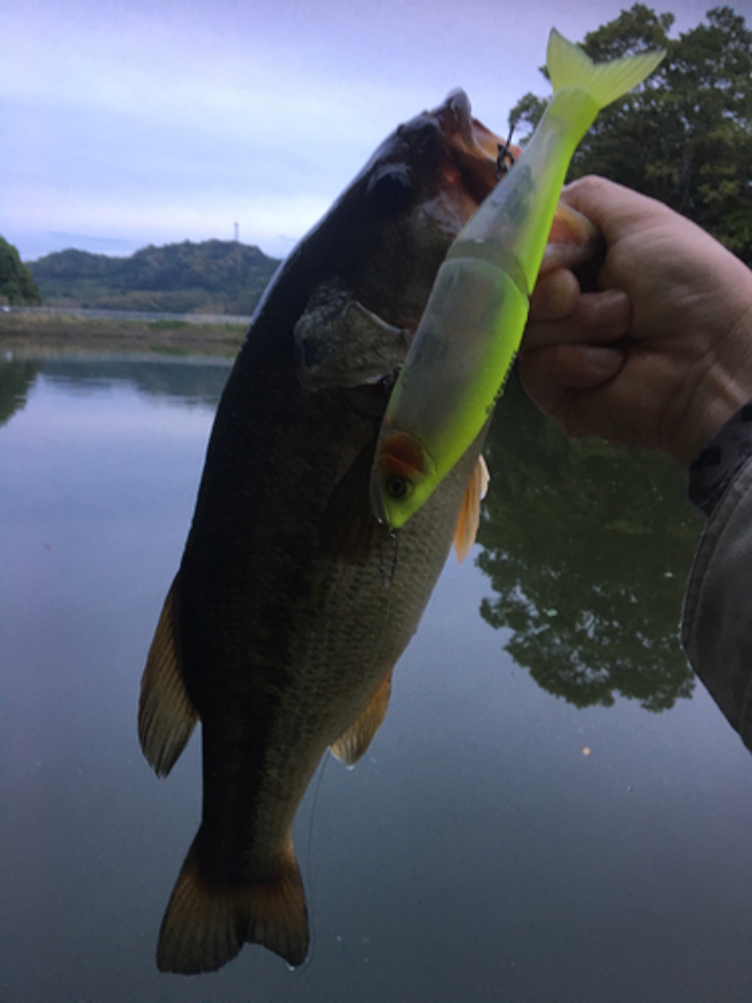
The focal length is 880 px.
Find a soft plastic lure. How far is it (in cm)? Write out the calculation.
Position in the image: (488, 293)
Endpoints: (384, 518), (592, 65)
Size in the image = sqrt((592 - 384)**2 + (518 - 65)**2) = 498 px
Actual size ~ 18.5 cm
Depth = focal length * actual size / size in the image = 880 * 18.5 / 498 = 32.7 cm
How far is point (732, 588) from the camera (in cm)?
41.7
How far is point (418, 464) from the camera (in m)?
0.323
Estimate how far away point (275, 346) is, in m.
0.475
